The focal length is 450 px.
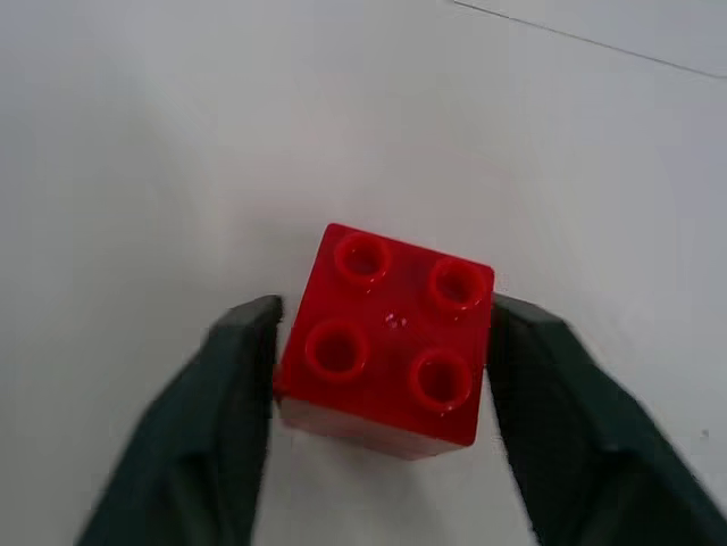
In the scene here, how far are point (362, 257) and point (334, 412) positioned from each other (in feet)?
0.09

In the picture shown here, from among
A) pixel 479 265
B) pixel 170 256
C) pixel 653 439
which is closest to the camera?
pixel 653 439

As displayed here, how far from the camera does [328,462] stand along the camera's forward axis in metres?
0.10

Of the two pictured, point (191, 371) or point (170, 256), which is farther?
point (170, 256)

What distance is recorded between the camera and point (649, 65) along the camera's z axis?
0.18 m

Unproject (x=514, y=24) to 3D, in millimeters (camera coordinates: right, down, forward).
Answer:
(66, -102, 184)

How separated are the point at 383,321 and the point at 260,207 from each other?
62 millimetres

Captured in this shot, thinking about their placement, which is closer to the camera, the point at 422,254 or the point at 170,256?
the point at 422,254

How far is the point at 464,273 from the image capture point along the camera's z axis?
3.27 inches

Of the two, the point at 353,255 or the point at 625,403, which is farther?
the point at 353,255

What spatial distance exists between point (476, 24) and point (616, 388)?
0.542 feet

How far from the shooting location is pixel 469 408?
2.97 inches

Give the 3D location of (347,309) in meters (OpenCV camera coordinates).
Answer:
(-0.002, 0.007, 0.081)

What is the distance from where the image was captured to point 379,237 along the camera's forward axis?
8.5cm

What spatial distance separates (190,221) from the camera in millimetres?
123

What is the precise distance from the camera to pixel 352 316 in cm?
8.0

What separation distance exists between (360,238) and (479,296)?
24 mm

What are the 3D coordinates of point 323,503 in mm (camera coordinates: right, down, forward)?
(-7, 47, 90)

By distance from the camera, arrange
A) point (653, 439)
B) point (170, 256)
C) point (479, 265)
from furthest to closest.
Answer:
point (170, 256) > point (479, 265) > point (653, 439)

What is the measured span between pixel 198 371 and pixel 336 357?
0.02 meters

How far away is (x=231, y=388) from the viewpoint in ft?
0.22

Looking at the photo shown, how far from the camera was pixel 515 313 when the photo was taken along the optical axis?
3.30 inches

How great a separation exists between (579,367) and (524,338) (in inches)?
0.46
